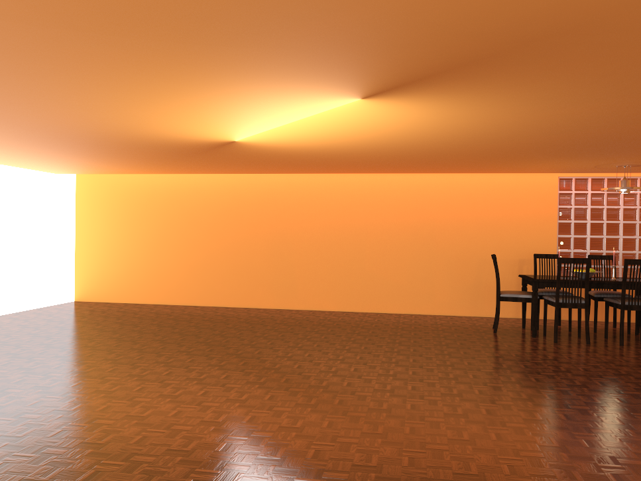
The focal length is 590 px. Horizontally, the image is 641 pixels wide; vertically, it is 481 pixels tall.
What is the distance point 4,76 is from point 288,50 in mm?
1452

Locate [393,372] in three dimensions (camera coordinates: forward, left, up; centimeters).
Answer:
(423, -52, -95)

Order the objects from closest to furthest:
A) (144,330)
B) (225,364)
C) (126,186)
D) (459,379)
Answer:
(459,379), (225,364), (144,330), (126,186)

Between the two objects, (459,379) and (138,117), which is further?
(459,379)

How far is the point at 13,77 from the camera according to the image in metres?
2.81

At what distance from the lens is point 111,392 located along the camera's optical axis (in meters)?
3.58

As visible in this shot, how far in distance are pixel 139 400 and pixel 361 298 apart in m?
4.35

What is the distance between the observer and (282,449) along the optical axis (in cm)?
268

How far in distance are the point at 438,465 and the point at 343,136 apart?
2.56 metres

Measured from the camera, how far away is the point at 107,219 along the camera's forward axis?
316 inches

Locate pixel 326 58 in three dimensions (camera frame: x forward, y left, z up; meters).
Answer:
(2.44, -0.02, 0.75)

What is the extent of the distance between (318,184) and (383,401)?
4.41 m

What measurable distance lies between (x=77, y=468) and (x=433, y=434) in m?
1.65

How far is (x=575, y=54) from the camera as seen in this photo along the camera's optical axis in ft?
7.70

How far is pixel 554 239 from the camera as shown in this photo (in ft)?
23.2

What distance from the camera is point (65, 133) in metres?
4.40

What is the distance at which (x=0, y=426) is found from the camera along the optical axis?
2917mm

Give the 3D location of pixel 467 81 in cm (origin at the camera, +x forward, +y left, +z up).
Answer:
(278, -69, 75)

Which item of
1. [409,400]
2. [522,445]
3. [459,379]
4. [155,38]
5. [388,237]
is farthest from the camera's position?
[388,237]

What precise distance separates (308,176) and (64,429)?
5.11 m

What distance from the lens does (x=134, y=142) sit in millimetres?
4817

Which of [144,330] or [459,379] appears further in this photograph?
[144,330]

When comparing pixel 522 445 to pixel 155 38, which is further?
pixel 522 445
